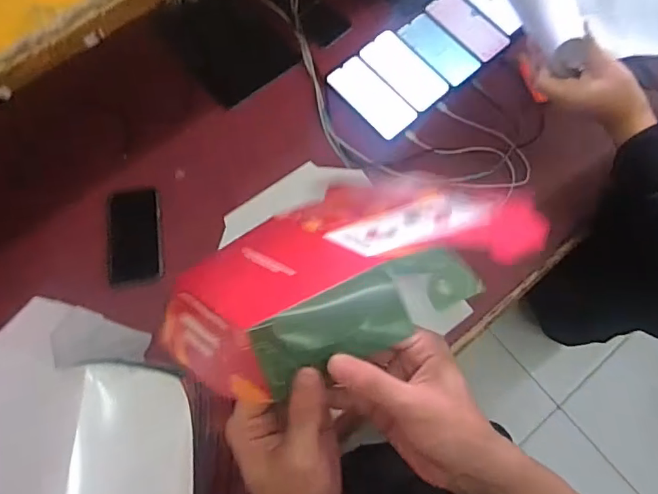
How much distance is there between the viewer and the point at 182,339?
427mm

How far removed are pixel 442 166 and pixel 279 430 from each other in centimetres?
59.4

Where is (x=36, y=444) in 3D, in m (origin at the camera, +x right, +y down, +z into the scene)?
(-0.255, 0.173, 0.472)

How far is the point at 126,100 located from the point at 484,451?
76.7 centimetres

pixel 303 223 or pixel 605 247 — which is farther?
pixel 605 247

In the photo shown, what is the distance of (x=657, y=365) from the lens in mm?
1437

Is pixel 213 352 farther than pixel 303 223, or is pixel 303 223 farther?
pixel 303 223

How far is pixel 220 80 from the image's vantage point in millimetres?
907

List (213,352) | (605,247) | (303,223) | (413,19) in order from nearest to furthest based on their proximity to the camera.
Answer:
(213,352) → (303,223) → (605,247) → (413,19)

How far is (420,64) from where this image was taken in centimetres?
89.1

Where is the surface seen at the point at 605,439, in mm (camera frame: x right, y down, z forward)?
(821, 565, 1473)

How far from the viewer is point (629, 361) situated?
4.790ft

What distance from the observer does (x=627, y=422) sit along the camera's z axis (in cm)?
145.9

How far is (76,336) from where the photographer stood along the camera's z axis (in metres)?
0.51

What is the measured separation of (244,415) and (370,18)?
2.584 ft

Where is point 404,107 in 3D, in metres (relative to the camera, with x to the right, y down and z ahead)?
(0.133, -0.243, 0.865)

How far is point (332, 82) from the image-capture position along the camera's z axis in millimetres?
876

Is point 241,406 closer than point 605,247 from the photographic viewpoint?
Yes

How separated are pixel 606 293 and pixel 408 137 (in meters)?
0.45

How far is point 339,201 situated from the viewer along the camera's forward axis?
514mm

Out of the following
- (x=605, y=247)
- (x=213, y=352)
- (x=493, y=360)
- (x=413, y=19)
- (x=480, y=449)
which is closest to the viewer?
(x=480, y=449)

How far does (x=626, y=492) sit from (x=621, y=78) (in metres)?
1.33

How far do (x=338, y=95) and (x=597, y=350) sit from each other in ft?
3.77
